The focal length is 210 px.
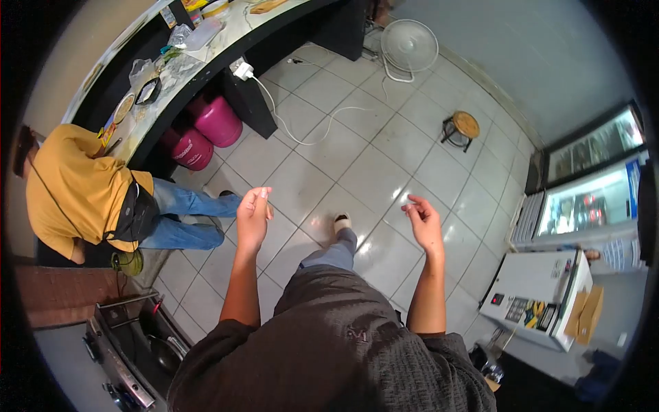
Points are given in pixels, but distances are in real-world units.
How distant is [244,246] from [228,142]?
1.44 m

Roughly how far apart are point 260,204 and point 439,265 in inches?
15.16

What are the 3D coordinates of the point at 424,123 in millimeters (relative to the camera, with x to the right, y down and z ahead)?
(793, -761, 1576)

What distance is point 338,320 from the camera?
0.928ft

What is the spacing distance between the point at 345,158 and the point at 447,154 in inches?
34.15

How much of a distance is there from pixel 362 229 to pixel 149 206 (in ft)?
4.21

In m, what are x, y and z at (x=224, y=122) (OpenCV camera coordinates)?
(-0.779, -0.649, 1.279)

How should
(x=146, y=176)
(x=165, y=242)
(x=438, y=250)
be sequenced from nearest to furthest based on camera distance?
(x=438, y=250), (x=146, y=176), (x=165, y=242)

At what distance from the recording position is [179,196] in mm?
863

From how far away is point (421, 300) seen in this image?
39.6 centimetres

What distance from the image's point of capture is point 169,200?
78.7 cm

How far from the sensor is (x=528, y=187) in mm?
1425

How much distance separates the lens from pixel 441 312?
377 mm

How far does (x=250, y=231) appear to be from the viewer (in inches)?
14.46

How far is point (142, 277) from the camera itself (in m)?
1.24

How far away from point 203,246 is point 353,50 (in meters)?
2.17

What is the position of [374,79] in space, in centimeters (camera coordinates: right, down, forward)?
(37.9, -120.3, 160.7)

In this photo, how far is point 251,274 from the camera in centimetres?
37.1

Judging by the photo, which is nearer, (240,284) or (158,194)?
(240,284)

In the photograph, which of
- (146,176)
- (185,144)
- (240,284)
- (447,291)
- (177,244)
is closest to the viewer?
(240,284)

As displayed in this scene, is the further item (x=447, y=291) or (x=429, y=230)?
(x=447, y=291)

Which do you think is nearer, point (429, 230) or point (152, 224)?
point (429, 230)

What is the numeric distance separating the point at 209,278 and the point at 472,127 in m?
2.32
